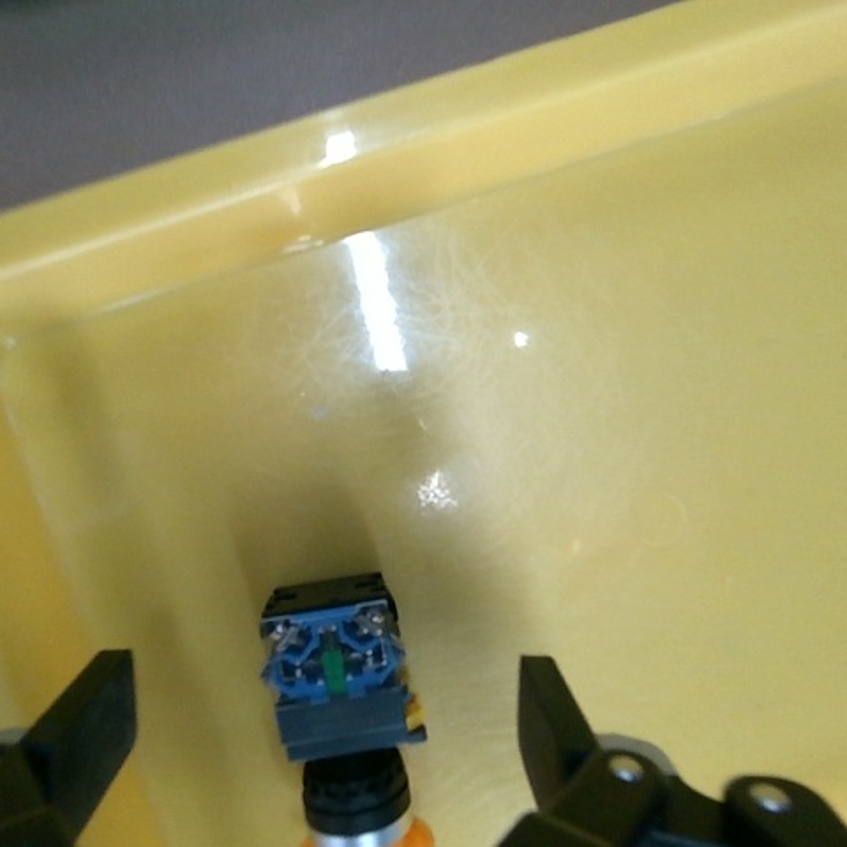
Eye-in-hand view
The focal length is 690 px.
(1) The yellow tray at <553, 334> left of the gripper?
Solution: no
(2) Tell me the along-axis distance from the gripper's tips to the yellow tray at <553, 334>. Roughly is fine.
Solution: 4 cm ahead.
